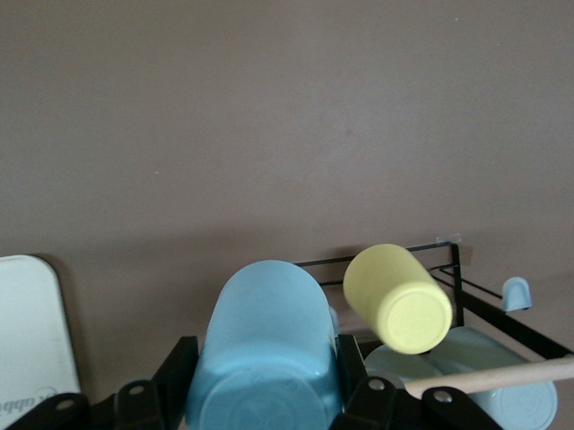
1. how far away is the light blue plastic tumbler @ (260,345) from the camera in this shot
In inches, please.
4.7 in
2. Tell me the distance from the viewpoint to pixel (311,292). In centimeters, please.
17.8 cm
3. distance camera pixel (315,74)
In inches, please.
15.3 in
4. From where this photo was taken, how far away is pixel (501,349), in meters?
0.309 m
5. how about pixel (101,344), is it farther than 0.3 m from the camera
Yes
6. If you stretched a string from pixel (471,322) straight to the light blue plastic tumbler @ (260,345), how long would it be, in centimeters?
40.2 cm
